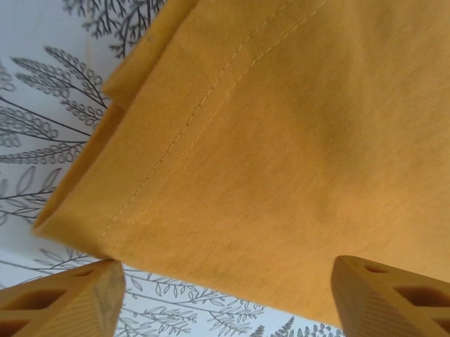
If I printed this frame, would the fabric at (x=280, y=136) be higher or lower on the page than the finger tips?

In the frame, the fabric at (x=280, y=136) appears higher than the finger tips.

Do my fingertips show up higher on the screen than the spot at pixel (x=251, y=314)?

Yes.

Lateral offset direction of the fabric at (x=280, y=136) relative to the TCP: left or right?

Right, no doubt.

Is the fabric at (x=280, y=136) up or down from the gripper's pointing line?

It's up in the gripper's frame.

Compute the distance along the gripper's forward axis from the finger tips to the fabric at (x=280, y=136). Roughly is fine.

About 0.02m along the axis.

